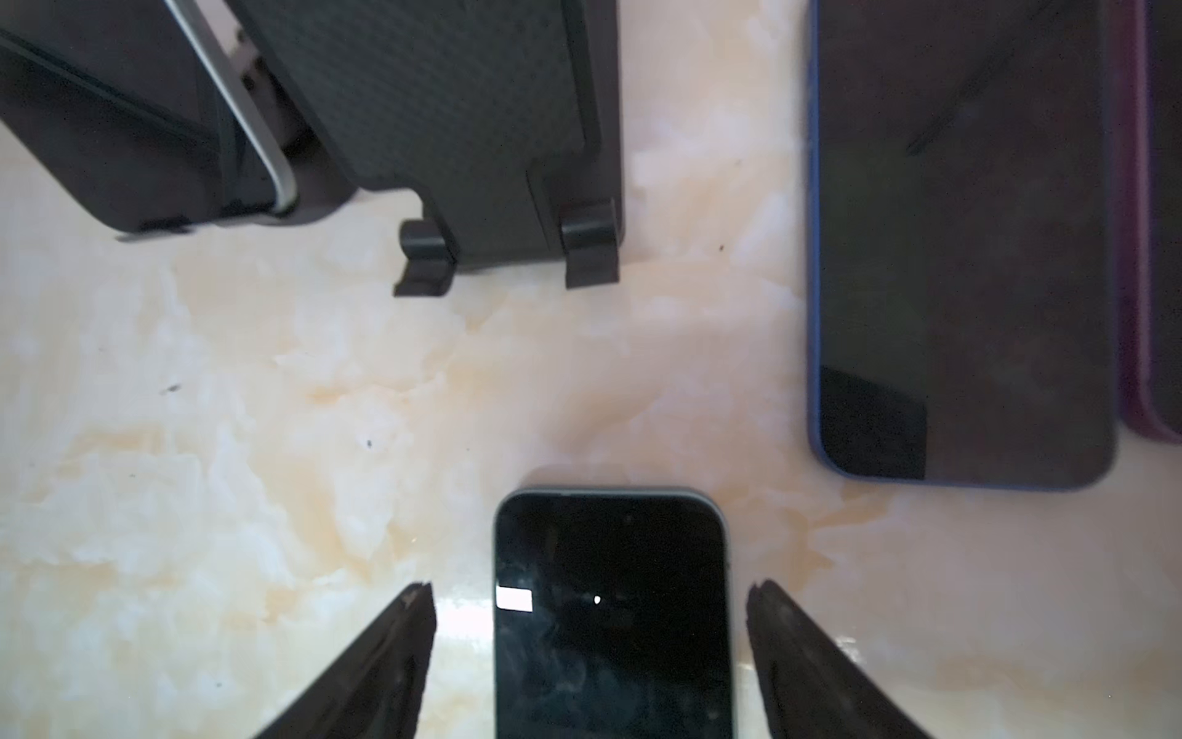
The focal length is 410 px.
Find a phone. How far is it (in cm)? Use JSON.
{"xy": [609, 578], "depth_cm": 12.4}
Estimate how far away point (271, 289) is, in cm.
16.3
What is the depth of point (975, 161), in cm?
11.2
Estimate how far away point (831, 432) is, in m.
0.12
